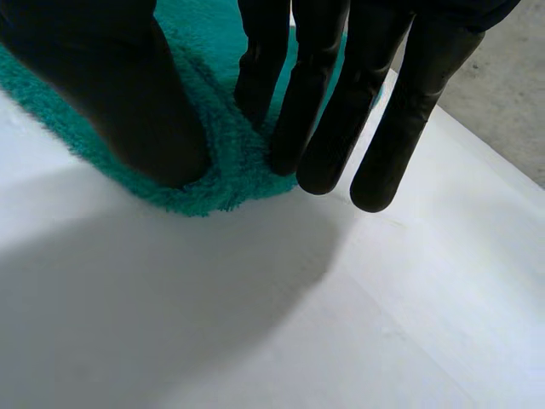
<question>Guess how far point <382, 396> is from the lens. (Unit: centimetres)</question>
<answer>approx. 11.4 centimetres</answer>
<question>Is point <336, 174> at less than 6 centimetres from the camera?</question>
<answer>no</answer>
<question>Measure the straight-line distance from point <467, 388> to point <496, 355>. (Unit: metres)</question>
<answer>approx. 0.037 metres</answer>
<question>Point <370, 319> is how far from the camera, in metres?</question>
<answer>approx. 0.136 metres</answer>
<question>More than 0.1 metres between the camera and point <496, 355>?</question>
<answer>yes</answer>
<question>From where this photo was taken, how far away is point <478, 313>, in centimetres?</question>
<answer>approx. 17.9 centimetres</answer>
